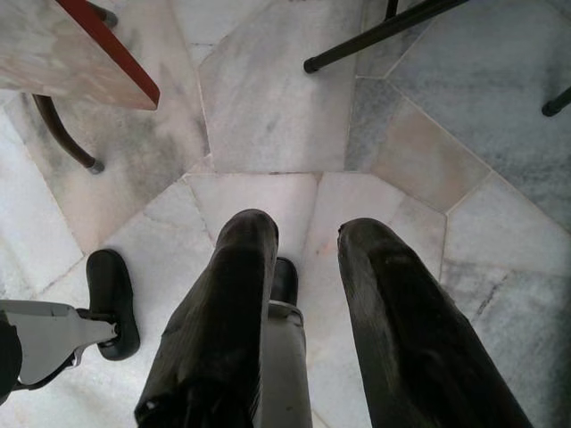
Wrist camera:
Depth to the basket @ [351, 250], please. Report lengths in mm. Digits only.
no basket in view

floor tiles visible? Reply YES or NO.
YES

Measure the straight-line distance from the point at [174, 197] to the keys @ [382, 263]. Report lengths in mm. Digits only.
keys not found

